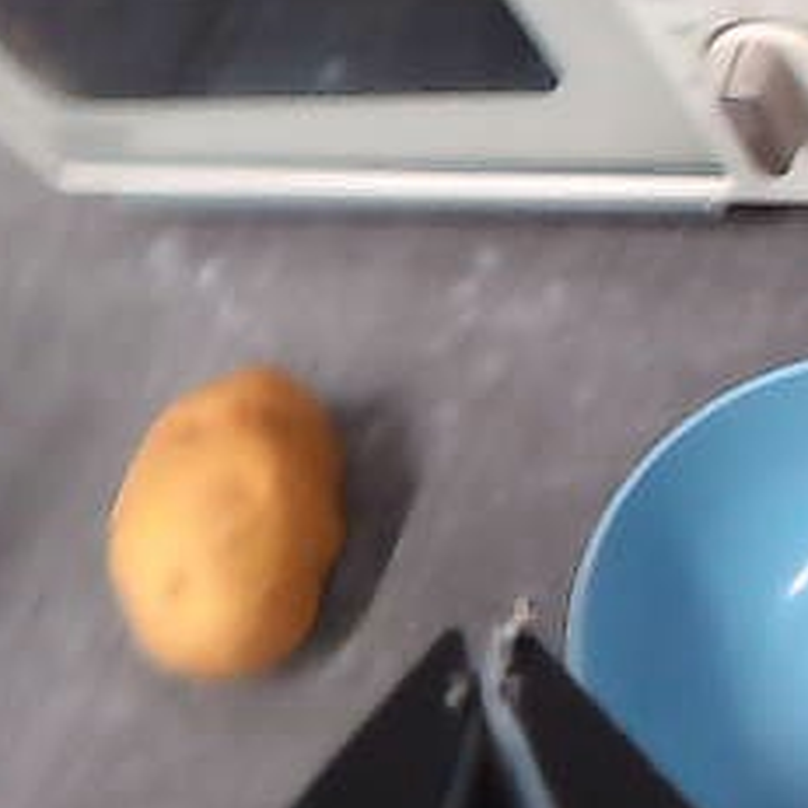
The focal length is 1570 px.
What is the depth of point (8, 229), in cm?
67.1
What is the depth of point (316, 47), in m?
0.46
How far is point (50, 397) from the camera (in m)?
0.59
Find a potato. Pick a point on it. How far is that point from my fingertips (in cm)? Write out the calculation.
Where the fingertips would meet: pixel (485, 669), depth: about 13.4 cm
Potato: pixel (229, 501), depth: about 43.3 cm
Ahead = object depth - fingertip depth = 43.3 - 13.4 = 29.9 cm
Right of the fingertips: about -7.1 cm
Down from the fingertips: about 1.2 cm
Distance = sqrt(ahead^2 + right^2 + down^2) = sqrt(29.9^2 + (-7.1)^2 + 1.2^2) = 30.8 cm
